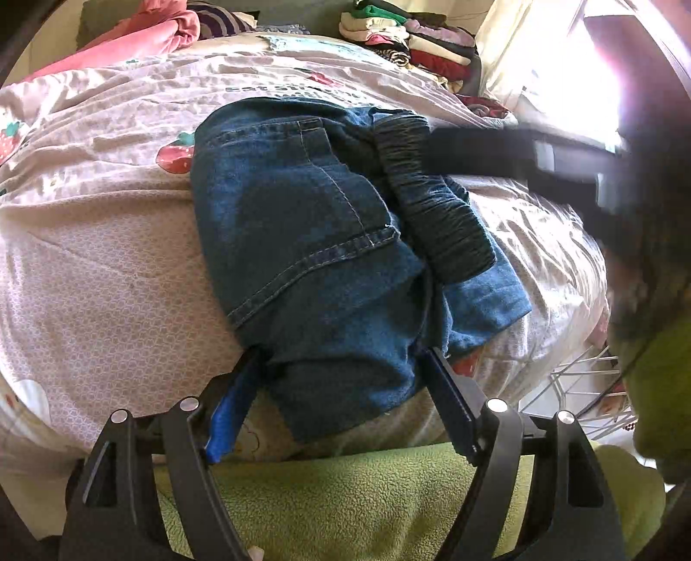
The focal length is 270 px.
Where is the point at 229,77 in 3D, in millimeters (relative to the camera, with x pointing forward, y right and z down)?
(264, -161, -293)

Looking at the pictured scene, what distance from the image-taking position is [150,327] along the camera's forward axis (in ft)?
0.336

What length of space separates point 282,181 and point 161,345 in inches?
3.78

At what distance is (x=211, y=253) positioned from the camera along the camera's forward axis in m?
0.108

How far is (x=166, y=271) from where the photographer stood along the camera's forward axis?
0.374 feet

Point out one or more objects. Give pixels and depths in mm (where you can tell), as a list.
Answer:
- strawberry-print bedspread (95, 241)
- blurred dark bar (518, 155): 68 mm
- white wire basket (582, 388)
- dark elastic waistband (431, 203): 123 mm

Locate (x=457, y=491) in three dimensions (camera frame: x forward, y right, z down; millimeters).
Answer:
(92, 56, 102)

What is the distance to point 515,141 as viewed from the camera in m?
0.069

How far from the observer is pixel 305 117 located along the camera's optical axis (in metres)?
0.129

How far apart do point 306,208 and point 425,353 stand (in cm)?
7.9

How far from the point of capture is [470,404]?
0.072 metres

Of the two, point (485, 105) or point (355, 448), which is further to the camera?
point (485, 105)

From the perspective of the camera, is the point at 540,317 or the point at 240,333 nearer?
the point at 240,333

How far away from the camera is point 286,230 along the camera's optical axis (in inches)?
4.09

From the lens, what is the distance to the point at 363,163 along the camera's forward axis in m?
0.131

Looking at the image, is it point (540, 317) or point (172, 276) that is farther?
point (540, 317)

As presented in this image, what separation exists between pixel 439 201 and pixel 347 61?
619 mm

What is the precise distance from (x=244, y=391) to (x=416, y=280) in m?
0.086
